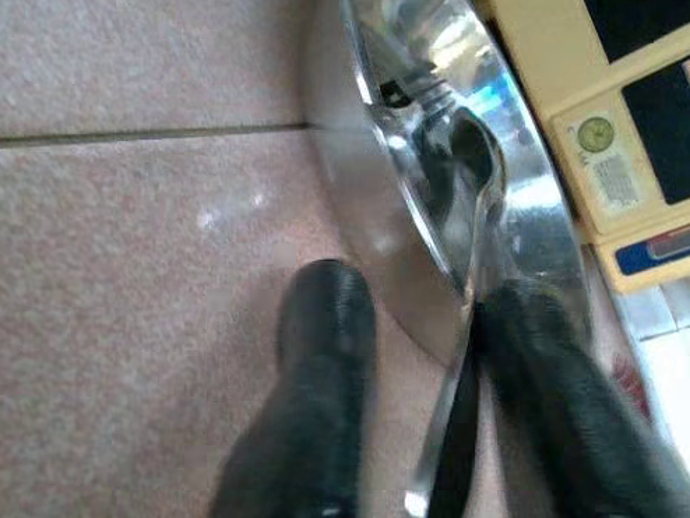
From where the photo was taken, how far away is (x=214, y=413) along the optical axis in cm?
9.1

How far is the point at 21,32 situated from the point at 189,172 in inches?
1.25

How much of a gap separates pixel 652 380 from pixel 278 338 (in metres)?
0.500

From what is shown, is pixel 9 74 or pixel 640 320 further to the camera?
pixel 640 320

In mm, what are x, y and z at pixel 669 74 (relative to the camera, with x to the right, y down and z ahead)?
(171, -97, 287)

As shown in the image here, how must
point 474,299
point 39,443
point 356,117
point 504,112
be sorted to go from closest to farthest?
point 39,443
point 474,299
point 356,117
point 504,112

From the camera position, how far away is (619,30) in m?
0.291

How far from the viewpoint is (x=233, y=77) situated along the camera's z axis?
128mm

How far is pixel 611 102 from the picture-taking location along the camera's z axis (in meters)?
0.303

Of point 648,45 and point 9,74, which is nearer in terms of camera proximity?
point 9,74

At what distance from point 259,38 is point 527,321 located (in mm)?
100

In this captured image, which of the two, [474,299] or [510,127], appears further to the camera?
[510,127]

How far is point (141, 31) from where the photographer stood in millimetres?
110

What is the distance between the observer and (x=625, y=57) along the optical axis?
0.964 feet

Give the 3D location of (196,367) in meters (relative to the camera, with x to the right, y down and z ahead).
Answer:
(-0.024, 0.018, 0.091)

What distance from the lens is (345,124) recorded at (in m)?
0.128

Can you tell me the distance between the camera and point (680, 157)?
29.6 cm

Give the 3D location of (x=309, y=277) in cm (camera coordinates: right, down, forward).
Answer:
(-0.7, 0.4, 10.8)

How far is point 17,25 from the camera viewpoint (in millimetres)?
89

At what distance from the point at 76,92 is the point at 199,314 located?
1.57 inches

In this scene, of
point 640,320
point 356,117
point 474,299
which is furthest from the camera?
point 640,320

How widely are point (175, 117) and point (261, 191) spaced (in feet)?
0.074
